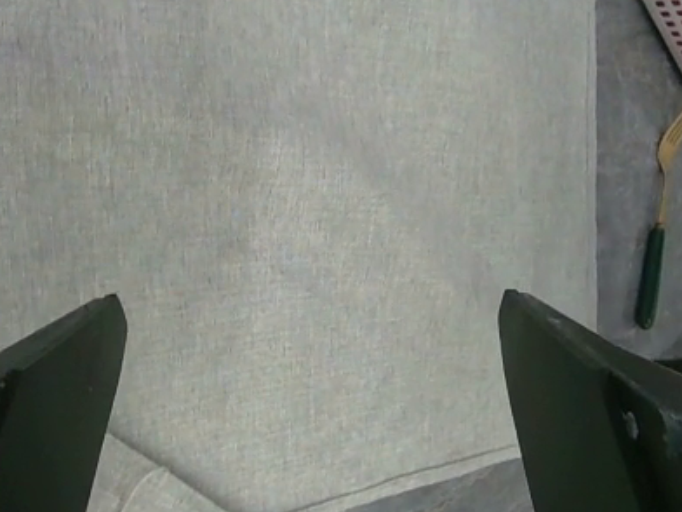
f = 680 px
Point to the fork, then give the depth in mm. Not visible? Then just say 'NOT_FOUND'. <656, 230>, 567mm
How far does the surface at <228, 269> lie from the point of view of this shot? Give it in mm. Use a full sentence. Along the camera's viewing axis, the surface at <228, 269> is 334mm out.
